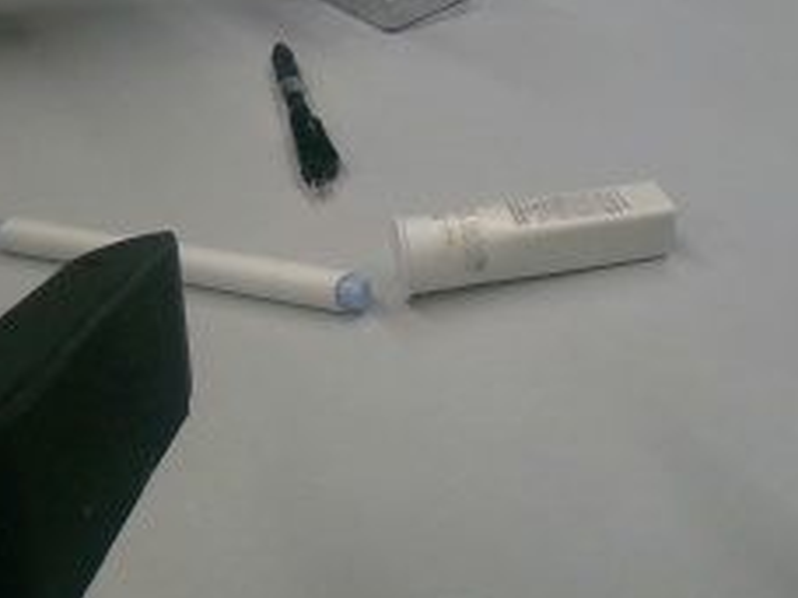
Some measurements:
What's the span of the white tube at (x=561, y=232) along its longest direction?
Somewhere around 88 mm.

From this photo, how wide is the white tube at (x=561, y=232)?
Somewhere near 23 mm.

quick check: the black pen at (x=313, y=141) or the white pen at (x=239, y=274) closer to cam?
The white pen is nearer the lens.

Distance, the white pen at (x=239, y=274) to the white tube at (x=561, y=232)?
Roughly 102 mm in a straight line.

